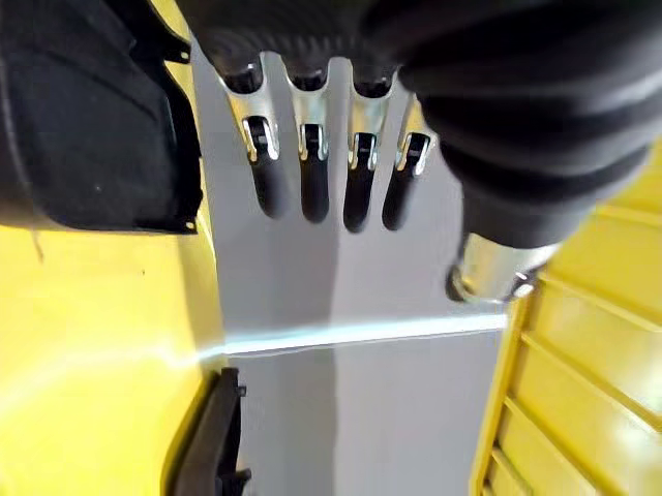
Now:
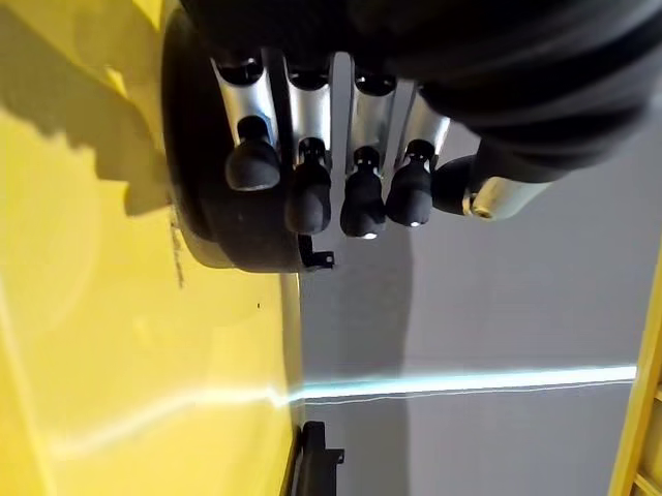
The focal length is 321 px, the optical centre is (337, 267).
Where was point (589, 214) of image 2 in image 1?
hidden
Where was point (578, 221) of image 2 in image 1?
hidden
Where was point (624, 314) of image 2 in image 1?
hidden
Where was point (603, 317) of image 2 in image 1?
hidden
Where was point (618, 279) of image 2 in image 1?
hidden
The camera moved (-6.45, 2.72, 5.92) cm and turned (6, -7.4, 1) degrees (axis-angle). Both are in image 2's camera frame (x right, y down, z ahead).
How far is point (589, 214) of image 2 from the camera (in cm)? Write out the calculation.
In image 1: hidden, so can't triangulate
Estimated depth: about 72.3 cm
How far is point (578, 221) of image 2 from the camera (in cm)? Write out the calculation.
In image 1: hidden, so can't triangulate
Estimated depth: about 72.5 cm
